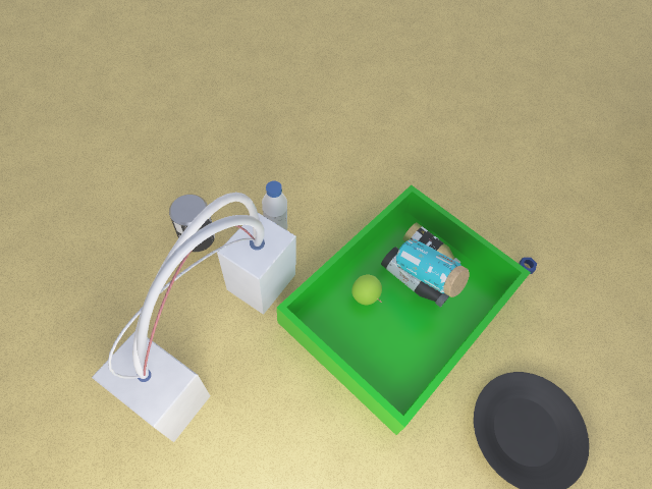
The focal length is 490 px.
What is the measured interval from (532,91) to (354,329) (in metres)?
0.867

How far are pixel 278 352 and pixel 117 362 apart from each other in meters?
0.287

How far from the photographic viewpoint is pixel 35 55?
1.282 m

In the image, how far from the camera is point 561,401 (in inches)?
34.91

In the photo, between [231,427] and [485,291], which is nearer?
[231,427]

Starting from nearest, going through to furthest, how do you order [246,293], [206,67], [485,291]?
[246,293] < [485,291] < [206,67]

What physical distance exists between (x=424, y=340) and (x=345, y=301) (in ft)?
0.561

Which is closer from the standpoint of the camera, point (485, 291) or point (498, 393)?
point (498, 393)

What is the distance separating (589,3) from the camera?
61.40 inches

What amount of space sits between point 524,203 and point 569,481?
59.0 cm

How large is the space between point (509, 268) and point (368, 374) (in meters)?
0.353

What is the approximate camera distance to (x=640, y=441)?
877 mm

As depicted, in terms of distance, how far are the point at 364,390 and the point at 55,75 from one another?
1.104m

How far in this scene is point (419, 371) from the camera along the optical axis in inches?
35.97

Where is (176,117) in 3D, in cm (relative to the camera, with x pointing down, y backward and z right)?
(-31.3, -120.2, -36.9)

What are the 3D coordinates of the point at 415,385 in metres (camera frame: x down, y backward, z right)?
(0.261, -0.900, 0.165)

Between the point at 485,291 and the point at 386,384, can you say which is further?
the point at 485,291

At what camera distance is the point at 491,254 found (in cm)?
98.2

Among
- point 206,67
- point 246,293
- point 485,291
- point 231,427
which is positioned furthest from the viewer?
point 206,67

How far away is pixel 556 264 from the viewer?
41.55 inches

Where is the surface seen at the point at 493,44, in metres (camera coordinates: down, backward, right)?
(-0.586, -1.425, 0.491)

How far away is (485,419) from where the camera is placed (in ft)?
2.849

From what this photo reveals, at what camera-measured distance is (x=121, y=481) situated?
79.3cm
